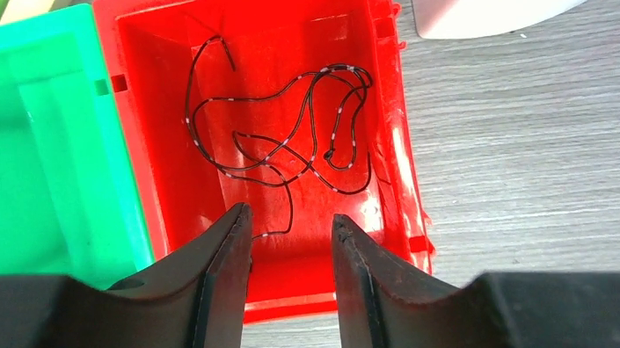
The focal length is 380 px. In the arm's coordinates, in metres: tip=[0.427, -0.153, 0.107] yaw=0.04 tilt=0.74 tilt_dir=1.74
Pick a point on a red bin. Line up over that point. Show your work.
Red bin: pixel (302, 14)
Where the gripper would land: (308, 180)
Error right in the picture ≈ -0.002 m
Error up in the picture ≈ 0.093 m
Picture right, in the arm's axes = (cos(yaw), sin(yaw)) = (cos(0.04), sin(0.04)) = (0.999, 0.040)
Picture up, in the arm's axes = (-sin(yaw), cos(yaw)) = (-0.040, 0.999)
Move = error right × picture right + error up × picture up = -0.002 × (0.999, 0.040) + 0.093 × (-0.040, 0.999) = (-0.006, 0.093) m
New position = tip + move = (0.427, -0.153) + (-0.006, 0.093) = (0.421, -0.060) m
Distance to move = √((-0.006)² + 0.093²) = 0.093 m
Already lined up (within 0.02 m)? 0.093 ≥ 0.02, so no
